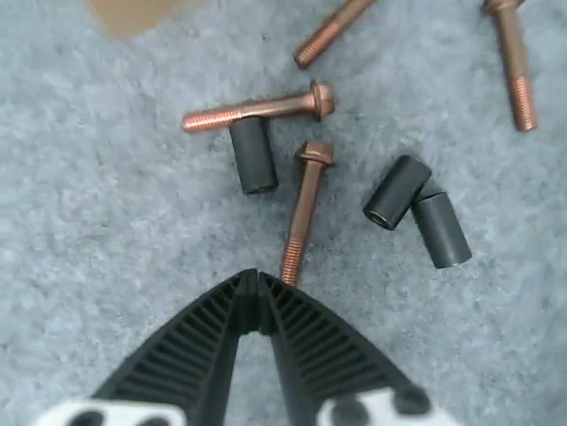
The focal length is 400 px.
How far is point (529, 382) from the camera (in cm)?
19.7
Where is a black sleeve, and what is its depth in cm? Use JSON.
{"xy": [252, 155], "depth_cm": 16.8}
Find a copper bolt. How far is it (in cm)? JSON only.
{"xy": [303, 214], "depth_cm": 17.4}
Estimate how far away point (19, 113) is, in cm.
17.1
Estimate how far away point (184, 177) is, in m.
0.179
